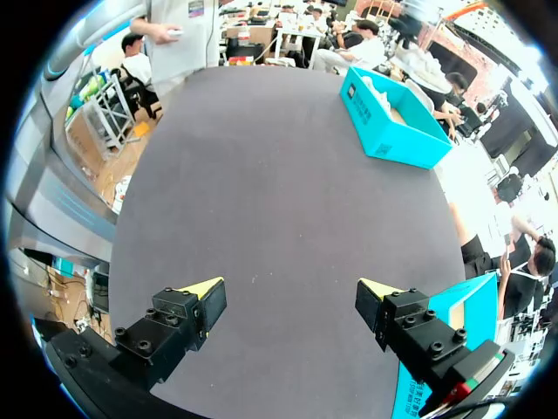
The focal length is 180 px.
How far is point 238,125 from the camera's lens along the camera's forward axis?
0.450m

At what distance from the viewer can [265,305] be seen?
0.947 feet

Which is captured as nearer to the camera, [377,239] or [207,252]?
[207,252]

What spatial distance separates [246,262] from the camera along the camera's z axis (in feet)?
1.031

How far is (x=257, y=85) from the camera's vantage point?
55.8cm

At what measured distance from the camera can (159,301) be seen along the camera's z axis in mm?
62

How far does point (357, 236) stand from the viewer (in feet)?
1.206

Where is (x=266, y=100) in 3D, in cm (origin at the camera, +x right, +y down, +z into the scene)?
(-8.4, -37.5, 51.8)

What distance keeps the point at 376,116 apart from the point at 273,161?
0.302 m

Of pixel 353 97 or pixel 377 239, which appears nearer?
pixel 377 239

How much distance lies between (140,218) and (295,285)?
36.0 cm

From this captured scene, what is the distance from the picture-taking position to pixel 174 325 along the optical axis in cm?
5.4

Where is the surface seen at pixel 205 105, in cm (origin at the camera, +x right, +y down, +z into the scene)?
(-28.5, -36.1, 47.8)

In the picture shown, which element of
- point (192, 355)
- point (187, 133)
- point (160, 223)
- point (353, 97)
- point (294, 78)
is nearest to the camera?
point (192, 355)

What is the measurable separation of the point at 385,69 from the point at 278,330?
4.953 m

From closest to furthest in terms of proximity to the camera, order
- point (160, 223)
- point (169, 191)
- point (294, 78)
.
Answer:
point (160, 223), point (169, 191), point (294, 78)

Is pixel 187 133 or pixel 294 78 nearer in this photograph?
pixel 187 133

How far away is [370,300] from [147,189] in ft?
1.541

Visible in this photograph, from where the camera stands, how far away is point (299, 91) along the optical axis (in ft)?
1.881

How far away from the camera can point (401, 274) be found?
0.347 m

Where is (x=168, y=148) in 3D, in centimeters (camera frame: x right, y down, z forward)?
(-33.0, -17.6, 38.9)

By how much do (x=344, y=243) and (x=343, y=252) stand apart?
0.81 inches

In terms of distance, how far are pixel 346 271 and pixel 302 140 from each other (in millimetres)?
335
